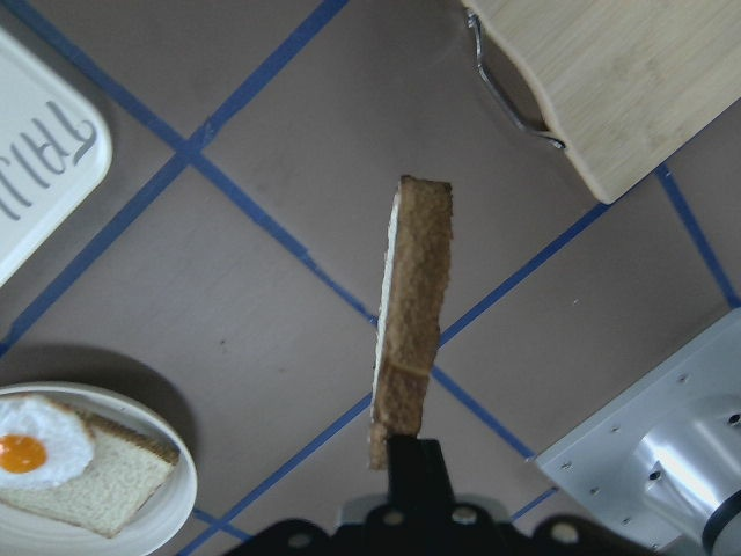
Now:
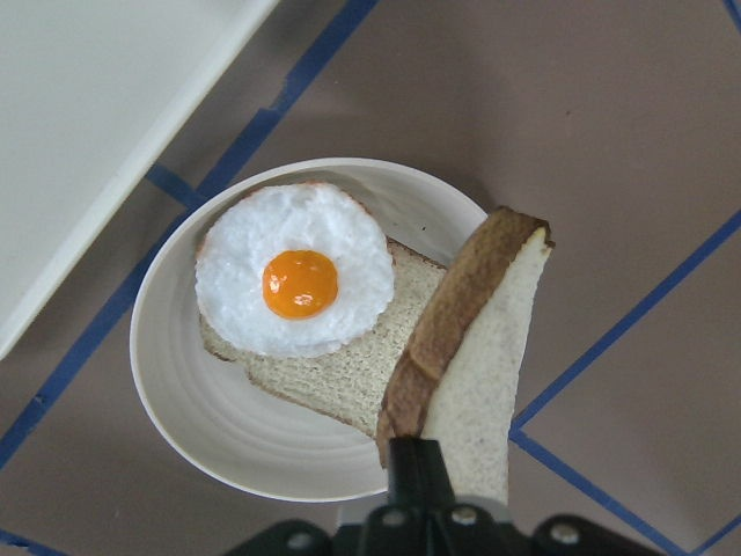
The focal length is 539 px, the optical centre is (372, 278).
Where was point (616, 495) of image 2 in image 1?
out of view
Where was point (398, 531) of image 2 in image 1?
on the gripper
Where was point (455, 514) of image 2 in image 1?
on the gripper
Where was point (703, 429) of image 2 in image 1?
hidden
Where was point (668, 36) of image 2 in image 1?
[251, 308]
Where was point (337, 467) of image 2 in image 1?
out of view
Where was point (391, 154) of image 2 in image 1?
[62, 373]
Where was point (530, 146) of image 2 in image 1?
[165, 367]
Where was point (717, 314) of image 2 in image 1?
[334, 458]
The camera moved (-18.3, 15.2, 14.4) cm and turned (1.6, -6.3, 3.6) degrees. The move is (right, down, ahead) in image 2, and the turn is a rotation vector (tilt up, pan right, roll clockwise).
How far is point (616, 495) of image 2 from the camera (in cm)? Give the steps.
Match in image 1: out of view, so can't triangulate
Estimated depth: about 39.2 cm
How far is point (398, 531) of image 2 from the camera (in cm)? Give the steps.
Match in image 1: it moves with the camera, so can't triangulate
Estimated depth: about 10.8 cm
